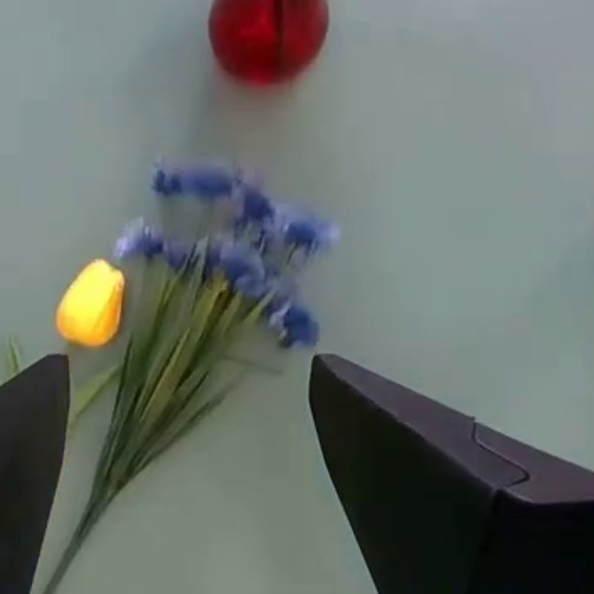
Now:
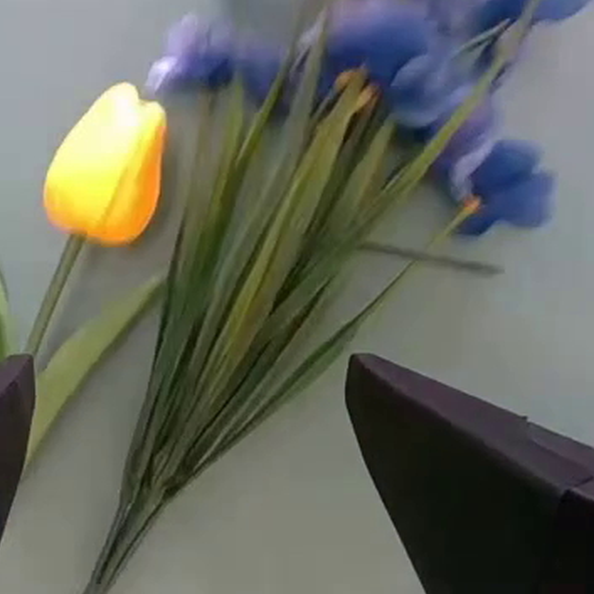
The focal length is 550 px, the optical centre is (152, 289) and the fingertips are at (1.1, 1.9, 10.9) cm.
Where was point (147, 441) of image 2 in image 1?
[109, 456]
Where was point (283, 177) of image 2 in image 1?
[187, 313]
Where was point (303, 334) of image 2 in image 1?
[194, 400]
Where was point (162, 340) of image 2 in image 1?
[118, 401]
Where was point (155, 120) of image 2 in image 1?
[118, 280]
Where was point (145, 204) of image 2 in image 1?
[112, 325]
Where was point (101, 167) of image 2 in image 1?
[92, 312]
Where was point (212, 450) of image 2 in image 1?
[144, 462]
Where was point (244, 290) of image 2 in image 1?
[166, 372]
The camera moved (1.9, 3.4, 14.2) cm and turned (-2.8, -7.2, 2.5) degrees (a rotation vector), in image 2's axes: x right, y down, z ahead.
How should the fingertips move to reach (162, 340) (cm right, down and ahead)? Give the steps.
In image 1: (118, 401)
Lens distortion: small, but the point shifts too little to triangulate reliably
Depth by eye: about 17.1 cm
Right of the camera = (x - centre x) * depth / focal length = (162 - 152) * 17.1 / 550 = 0.3 cm
Down from the camera = (y - centre y) * depth / focal length = (340 - 289) * 17.1 / 550 = 1.6 cm
Offset = (right, down, depth) - fingertips = (0.3, 1.6, 17.1) - (1.1, 1.9, 10.9) = (-0.8, -0.3, 6.2) cm
Between the fingers? no
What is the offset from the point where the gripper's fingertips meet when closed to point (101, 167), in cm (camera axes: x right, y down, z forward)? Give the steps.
In image 1: (92, 312)
Lens distortion: small
Without the rotation = (92, 312) rotated by (2.8, 7.2, -2.5) degrees = (162, 286)
Shift in y = 286 - 167 = 119 px
Pixels from centre = 286 - 289 = -3 px
Depth = (focal length * move down - pixels from centre * move ahead) / shift = (550 * 3.4 - (-3) * 14.2) / 119 = (1870 - (-42.6)) / 119 = 1912.6 / 119 = 16.1 cm
Right of the camera = (x - centre x) * depth / focal length = (101 - 152) * 16.1 / 550 = -1.5 cm
Down from the camera = (y - centre y) * depth / focal length = (167 - 289) * 16.1 / 550 = -3.6 cm
Offset = (right, down, depth) - fingertips = (-1.5, -3.6, 16.1) - (1.1, 1.9, 10.9) = (-2.6, -5.5, 5.2) cm
Between the fingers? no
